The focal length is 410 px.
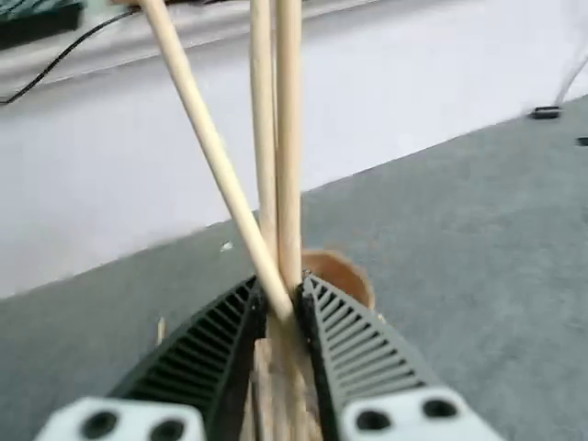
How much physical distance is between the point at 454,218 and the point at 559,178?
0.158 meters

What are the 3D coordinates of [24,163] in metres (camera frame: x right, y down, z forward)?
(-0.262, -0.055, 0.404)

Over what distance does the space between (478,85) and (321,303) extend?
54.9cm

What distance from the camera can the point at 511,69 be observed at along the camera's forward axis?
0.565 m

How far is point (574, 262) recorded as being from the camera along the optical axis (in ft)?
1.494

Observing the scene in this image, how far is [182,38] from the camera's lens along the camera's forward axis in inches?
14.04

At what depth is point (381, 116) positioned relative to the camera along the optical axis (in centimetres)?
53.3

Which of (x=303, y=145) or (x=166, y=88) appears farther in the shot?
(x=303, y=145)

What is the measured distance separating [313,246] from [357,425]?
43.5 centimetres

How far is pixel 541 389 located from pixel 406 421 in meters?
0.376

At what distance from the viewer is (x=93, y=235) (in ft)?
1.597

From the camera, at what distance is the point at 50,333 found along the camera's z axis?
462mm

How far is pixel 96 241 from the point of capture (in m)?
0.493

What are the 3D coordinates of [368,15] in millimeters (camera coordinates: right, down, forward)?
(79, -214, 437)

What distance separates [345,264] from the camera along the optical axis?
269 mm

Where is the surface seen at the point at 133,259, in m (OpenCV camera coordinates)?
(-0.203, 0.051, 0.526)

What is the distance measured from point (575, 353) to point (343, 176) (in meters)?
0.329

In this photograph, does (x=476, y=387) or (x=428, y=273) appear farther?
(x=428, y=273)

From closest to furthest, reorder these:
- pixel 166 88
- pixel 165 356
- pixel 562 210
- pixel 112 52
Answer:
pixel 165 356
pixel 112 52
pixel 166 88
pixel 562 210

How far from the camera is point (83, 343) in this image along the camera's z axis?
1.477ft

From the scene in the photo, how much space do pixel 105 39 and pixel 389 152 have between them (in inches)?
14.87

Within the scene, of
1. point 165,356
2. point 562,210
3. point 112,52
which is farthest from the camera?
point 562,210

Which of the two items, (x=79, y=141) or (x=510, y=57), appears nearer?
(x=79, y=141)
